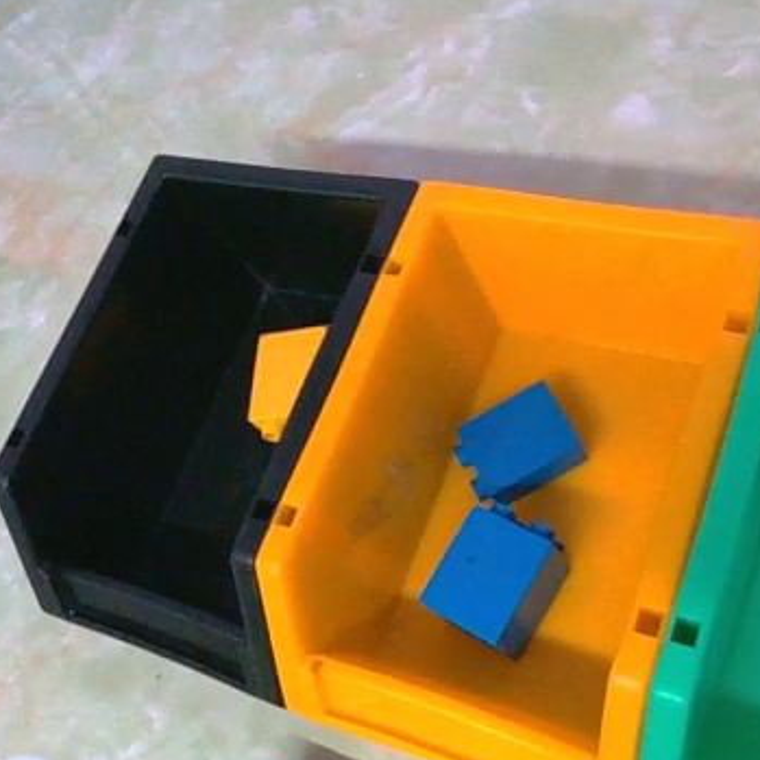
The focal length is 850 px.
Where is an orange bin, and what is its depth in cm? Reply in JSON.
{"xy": [623, 305], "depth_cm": 29.7}
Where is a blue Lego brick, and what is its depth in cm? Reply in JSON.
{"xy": [519, 445], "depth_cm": 31.0}
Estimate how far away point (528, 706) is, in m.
0.29
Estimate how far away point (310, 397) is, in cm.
27.0
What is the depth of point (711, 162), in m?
0.35
